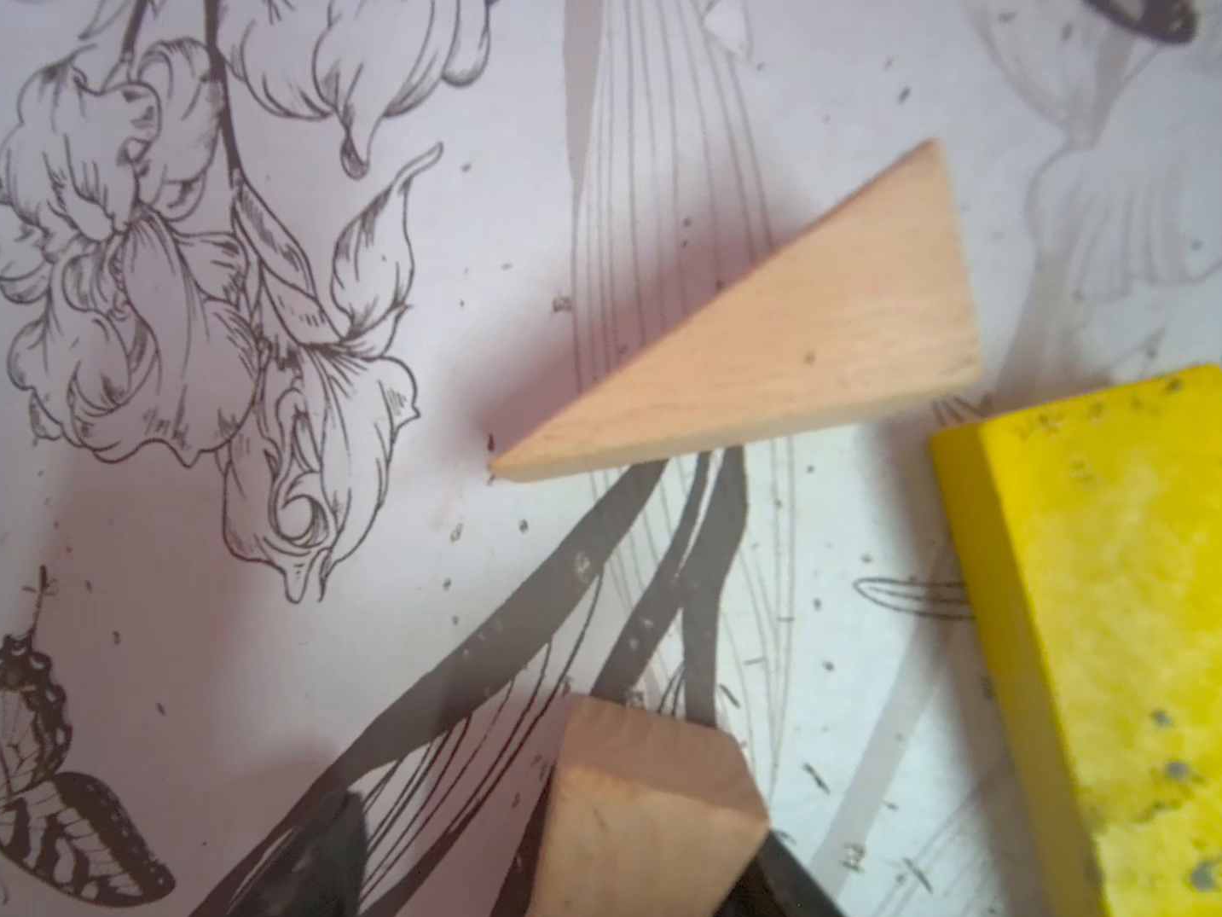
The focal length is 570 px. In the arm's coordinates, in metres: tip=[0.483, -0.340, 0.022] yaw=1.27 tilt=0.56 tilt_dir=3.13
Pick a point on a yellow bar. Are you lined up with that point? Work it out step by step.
Yellow bar: pixel (1165, 709)
Going straight down, the gripper lands at: (537, 827)
Error right in the picture ≈ 0.085 m
Error up in the picture ≈ 0.024 m
Picture right, in the arm's axes = (cos(yaw), sin(yaw)) = (cos(1.27), sin(1.27)) = (0.296, 0.955)
Picture up, in the arm's axes = (-sin(yaw), cos(yaw)) = (-0.955, 0.296)
Move = error right × picture right + error up × picture up = 0.085 × (0.296, 0.955) + 0.024 × (-0.955, 0.296) = (0.002, 0.088) m
Goal = tip + move = (0.483, -0.340) + (0.002, 0.088) = (0.485, -0.252) m
Length of the move = √(0.002² + 0.088²) = 0.088 m
Lined up (within 0.02 m)? 0.088 ≥ 0.02, so no
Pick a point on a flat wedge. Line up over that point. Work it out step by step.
Flat wedge: pixel (790, 346)
Going straight down, the gripper lands at: (537, 827)
Error right in the picture ≈ 0.036 m
Error up in the picture ≈ 0.067 m
Picture right, in the arm's axes = (cos(yaw), sin(yaw)) = (cos(1.27), sin(1.27)) = (0.296, 0.955)
Picture up, in the arm's axes = (-sin(yaw), cos(yaw)) = (-0.955, 0.296)
Move = error right × picture right + error up × picture up = 0.036 × (0.296, 0.955) + 0.067 × (-0.955, 0.296) = (-0.053, 0.054) m
Goal = tip + move = (0.483, -0.340) + (-0.053, 0.054) = (0.430, -0.286) m
Length of the move = √((-0.053)² + 0.054²) = 0.076 m
Lined up to begin with (within 0.02 m)? 0.076 ≥ 0.02, so no
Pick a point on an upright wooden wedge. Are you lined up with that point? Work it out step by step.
Upright wooden wedge: pixel (633, 844)
Going straight down, the gripper lands at: (537, 827)
Error right in the picture ≈ 0.016 m
Error up in the picture ≈ 0.009 m (measured in the arm's xy plane; from this camera angle, the point appears below the landing spot)
Picture right, in the arm's axes = (cos(yaw), sin(yaw)) = (cos(1.27), sin(1.27)) = (0.296, 0.955)
Picture up, in the arm's axes = (-sin(yaw), cos(yaw)) = (-0.955, 0.296)
Move = error right × picture right + error up × picture up = 0.016 × (0.296, 0.955) + 0.009 × (-0.955, 0.296) = (-0.004, 0.018) m
Goal = tip + move = (0.483, -0.340) + (-0.004, 0.018) = (0.479, -0.322) m
Length of the move = √((-0.004)² + 0.018²) = 0.018 m
Lined up (within 0.02 m)? 0.018 < 0.02, so yes
